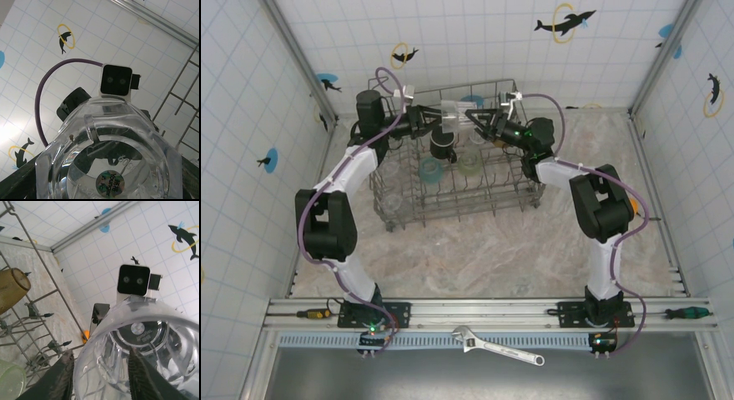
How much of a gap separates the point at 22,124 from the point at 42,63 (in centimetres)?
28.7

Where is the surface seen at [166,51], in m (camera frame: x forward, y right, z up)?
(0.632, 0.266, 0.189)

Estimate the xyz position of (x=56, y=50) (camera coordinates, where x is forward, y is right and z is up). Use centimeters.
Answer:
(69.6, -18.2, 20.9)

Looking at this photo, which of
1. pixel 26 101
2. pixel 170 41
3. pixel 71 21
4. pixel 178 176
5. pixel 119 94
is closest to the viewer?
pixel 178 176

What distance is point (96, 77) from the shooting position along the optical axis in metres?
0.679

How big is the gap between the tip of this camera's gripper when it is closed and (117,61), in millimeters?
602

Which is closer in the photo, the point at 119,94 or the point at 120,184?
the point at 120,184

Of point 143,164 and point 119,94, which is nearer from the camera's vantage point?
point 143,164

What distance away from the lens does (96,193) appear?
0.083 meters

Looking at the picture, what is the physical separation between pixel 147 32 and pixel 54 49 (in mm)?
389

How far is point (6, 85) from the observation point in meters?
0.737

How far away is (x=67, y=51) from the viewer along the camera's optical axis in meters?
0.690

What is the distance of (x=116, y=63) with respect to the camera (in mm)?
664

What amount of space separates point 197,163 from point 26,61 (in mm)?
720

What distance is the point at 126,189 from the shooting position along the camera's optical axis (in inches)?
3.28

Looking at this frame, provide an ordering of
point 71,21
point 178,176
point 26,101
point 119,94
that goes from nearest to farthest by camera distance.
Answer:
point 178,176
point 119,94
point 71,21
point 26,101

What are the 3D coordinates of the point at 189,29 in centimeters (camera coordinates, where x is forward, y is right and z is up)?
(56.6, 32.4, 25.0)

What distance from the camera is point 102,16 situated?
0.660 meters

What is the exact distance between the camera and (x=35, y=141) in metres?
0.734

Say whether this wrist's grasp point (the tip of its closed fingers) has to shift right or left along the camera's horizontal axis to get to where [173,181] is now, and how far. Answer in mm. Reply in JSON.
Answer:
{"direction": "right", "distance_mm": 29}

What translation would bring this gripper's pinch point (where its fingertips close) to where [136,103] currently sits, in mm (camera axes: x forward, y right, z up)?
(566, 147, 20)

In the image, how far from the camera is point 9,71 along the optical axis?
73.2 cm

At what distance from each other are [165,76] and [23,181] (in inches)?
25.89

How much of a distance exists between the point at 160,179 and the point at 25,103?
2.448 feet

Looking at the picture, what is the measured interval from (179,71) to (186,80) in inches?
1.89

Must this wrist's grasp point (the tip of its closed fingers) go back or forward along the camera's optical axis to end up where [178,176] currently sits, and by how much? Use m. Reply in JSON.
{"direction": "back", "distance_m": 0.022}

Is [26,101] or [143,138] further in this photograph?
[26,101]
